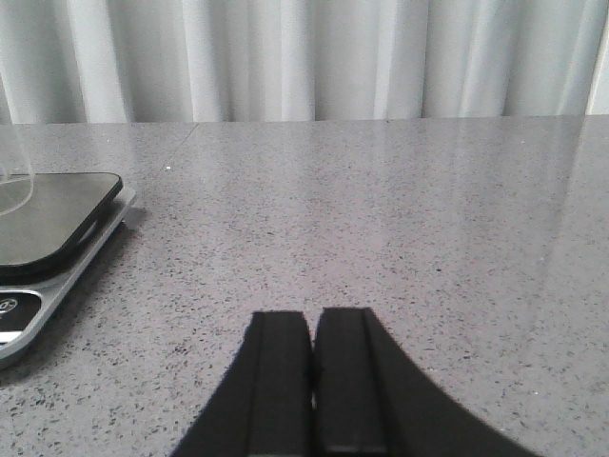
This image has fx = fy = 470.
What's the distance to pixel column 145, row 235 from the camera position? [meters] 0.365 m
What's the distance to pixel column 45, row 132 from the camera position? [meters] 0.618 m
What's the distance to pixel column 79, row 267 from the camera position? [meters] 0.283 m
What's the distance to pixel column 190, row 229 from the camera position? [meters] 0.373 m
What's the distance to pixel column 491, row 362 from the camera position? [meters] 0.239 m
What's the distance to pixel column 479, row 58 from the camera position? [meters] 0.669 m
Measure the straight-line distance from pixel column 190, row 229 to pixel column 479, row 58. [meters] 0.509 m
